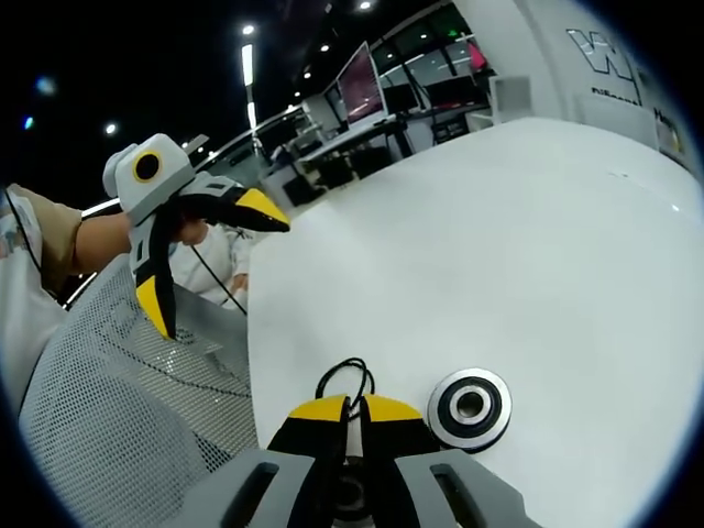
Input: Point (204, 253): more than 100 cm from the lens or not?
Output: no
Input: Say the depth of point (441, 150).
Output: 47.7 cm from the camera.
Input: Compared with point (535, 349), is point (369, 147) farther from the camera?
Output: yes
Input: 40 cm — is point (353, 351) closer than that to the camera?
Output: yes
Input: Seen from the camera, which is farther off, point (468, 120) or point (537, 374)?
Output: Point (468, 120) sits farther back.
